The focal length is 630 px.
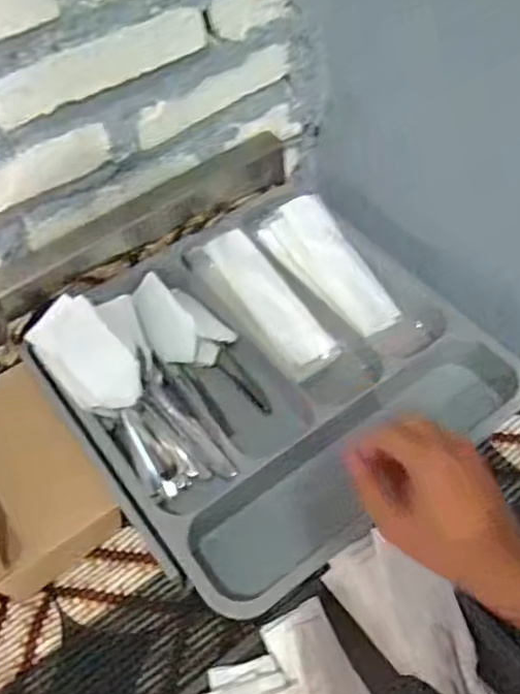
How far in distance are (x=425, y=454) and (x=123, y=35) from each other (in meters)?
0.399

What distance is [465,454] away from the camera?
1.189 feet

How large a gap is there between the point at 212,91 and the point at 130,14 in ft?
0.376

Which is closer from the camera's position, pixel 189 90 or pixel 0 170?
pixel 0 170

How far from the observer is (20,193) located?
0.548m

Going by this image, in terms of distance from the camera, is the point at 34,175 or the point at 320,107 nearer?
the point at 34,175

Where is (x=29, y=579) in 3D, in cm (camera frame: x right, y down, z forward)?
(-18.9, 19.0, 50.0)

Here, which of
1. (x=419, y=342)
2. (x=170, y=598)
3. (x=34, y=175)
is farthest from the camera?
(x=419, y=342)

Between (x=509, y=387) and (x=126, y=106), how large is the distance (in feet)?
1.360

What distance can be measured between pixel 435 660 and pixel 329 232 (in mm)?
388

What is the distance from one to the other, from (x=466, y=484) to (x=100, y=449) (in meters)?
0.292

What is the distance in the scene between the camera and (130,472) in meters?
0.500

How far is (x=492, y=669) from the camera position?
422 millimetres

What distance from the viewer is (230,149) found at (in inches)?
25.92

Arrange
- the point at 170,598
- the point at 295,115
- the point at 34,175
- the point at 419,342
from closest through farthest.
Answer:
the point at 170,598
the point at 34,175
the point at 419,342
the point at 295,115

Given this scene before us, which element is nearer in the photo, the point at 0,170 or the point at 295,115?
the point at 0,170

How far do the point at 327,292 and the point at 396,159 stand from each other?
175 millimetres

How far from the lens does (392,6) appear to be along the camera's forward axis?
1.865ft

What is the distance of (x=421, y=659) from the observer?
1.386 ft

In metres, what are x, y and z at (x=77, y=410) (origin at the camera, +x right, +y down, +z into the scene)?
(-0.154, 0.054, 0.526)

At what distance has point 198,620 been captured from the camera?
47.2 centimetres

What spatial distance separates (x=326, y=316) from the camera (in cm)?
59.1

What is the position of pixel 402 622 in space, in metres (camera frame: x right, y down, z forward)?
(0.101, 0.195, 0.432)
